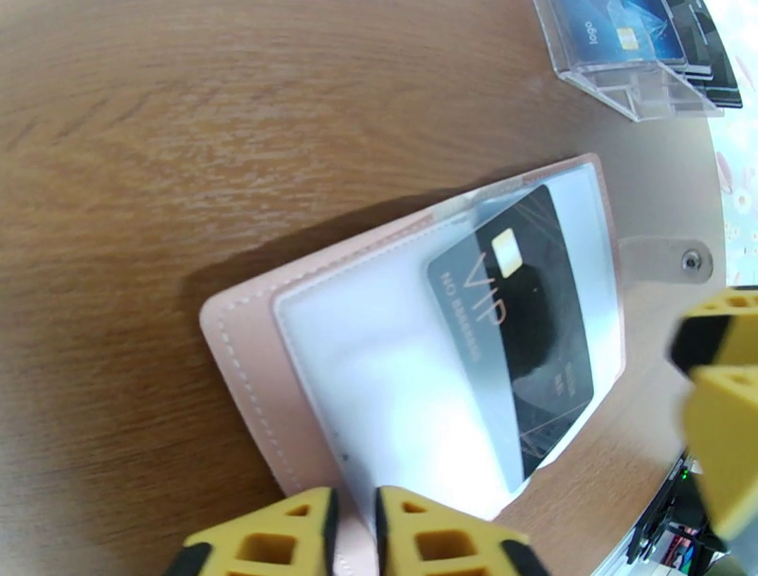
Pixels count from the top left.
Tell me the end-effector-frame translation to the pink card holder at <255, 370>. 24 mm to the left, 35 mm up and 5 mm forward
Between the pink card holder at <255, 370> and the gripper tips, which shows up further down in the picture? the gripper tips
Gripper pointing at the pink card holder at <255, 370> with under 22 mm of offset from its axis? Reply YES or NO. NO
